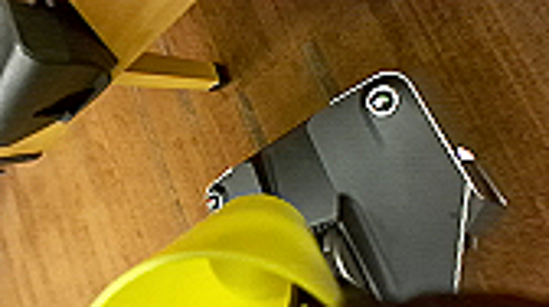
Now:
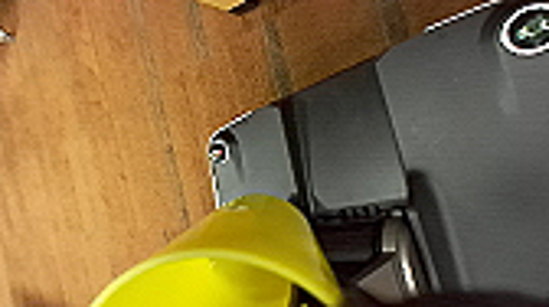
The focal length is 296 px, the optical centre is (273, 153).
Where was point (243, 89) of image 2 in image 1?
[229, 146]
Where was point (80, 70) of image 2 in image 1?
[91, 146]
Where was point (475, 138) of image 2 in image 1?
[371, 169]
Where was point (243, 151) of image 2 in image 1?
[232, 198]
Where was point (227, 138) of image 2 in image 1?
[219, 190]
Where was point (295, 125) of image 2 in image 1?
[266, 173]
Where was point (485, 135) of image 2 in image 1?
[376, 166]
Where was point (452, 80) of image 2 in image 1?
[351, 134]
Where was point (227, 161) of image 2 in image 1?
[221, 208]
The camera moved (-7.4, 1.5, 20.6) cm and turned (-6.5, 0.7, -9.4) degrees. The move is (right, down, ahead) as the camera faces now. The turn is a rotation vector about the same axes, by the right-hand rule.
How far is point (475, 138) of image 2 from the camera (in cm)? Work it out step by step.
Match in image 1: (371, 169)
Lens distortion: small
Corrected for the turn = (371, 169) rotated by (6.5, -0.7, 9.4) degrees = (366, 151)
Shift in x = 366 - 475 = -109 px
Pixels from centre = 366 - 273 = 93 px
Depth = (focal length · move right - pixels from centre · move ahead) / shift = (296 · (-7.4) - 93 · 20.6) / (-109) = (-2190.4 - 1915.8) / (-109) = -4106.2 / (-109) = 37.7 cm
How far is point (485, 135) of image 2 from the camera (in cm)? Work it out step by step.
Match in image 1: (376, 166)
Lens distortion: small
Corrected for the turn = (376, 166) rotated by (6.5, -0.7, 9.4) degrees = (371, 149)
Shift in x = 371 - 485 = -114 px
Pixels from centre = 371 - 273 = 98 px
Depth = (focal length · move right - pixels from centre · move ahead) / shift = (296 · (-7.4) - 98 · 20.6) / (-114) = (-2190.4 - 2018.8) / (-114) = -4209.2 / (-114) = 36.9 cm
